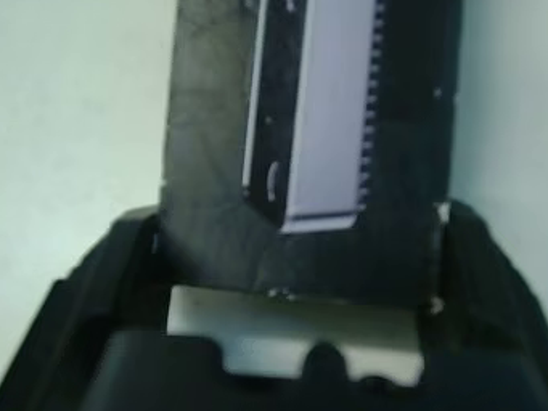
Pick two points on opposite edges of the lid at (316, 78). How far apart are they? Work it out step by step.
Actual size ≈ 5.6 cm
Edges: (174, 67), (454, 89)
Apparent size = sqrt((454 - 174)^2 + (89 - 67)^2) = 281 px
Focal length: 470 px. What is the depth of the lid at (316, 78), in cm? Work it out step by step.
Depth = focal length * actual size / apparent size = 470 * 5.6 / 281 = 9.4 cm
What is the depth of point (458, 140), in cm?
11.8
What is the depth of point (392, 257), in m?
0.091
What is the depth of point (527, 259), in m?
0.110
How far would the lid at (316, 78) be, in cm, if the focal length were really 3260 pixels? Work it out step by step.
Depth = focal length * actual size / apparent size = 3260 * 5.6 / 281 = 65.0 cm
